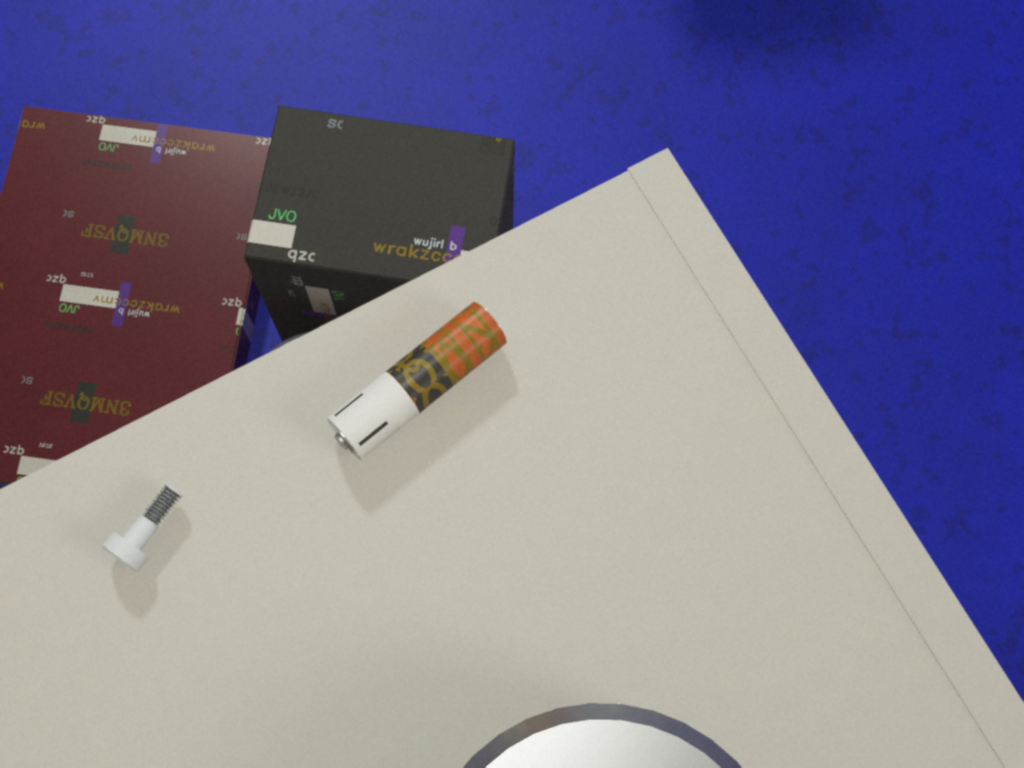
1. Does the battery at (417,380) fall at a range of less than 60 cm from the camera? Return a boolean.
True
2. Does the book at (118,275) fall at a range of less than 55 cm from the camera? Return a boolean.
False
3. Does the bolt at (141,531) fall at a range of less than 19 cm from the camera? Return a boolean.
False
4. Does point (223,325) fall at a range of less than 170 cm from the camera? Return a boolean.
True
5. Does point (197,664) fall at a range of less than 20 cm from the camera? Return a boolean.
False
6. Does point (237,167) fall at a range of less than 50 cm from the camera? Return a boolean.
False
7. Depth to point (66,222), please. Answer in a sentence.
The range from the camera to point (66,222) is 70.9 cm.
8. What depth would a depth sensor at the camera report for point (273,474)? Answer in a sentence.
Point (273,474) is at a depth of 37.7 cm.
